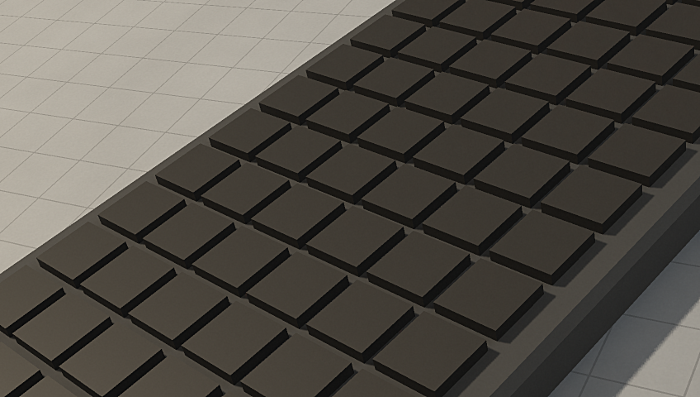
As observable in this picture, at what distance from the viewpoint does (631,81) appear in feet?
0.908

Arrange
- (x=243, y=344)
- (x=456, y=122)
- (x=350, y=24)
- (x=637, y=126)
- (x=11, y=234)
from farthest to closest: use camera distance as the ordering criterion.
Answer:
(x=350, y=24) → (x=11, y=234) → (x=456, y=122) → (x=637, y=126) → (x=243, y=344)

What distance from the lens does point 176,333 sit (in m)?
0.234

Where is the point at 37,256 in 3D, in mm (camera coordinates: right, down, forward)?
(-76, 14, 267)

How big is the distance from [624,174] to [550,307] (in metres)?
0.045

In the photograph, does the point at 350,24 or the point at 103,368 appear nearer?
the point at 103,368

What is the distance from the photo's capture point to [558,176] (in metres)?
0.254

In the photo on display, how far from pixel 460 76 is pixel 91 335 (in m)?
0.123

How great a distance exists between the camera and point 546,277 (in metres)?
0.227

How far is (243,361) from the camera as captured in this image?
22.3cm

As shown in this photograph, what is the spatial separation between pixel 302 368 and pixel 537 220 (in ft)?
0.205

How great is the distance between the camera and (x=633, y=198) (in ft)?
0.795

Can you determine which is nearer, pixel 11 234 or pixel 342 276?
pixel 342 276

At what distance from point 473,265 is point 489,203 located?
0.021 m

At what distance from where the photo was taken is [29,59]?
0.397 metres

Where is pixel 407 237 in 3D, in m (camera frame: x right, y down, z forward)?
(0.013, 0.009, 0.244)

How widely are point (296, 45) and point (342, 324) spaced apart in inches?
6.31

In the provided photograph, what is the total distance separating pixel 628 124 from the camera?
0.262 meters

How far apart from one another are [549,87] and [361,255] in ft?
0.247

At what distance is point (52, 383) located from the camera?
0.751 feet

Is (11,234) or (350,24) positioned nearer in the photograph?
(11,234)

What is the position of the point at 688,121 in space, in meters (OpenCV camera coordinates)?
(0.080, -0.018, 0.258)

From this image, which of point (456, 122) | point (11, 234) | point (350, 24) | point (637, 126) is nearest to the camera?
point (637, 126)
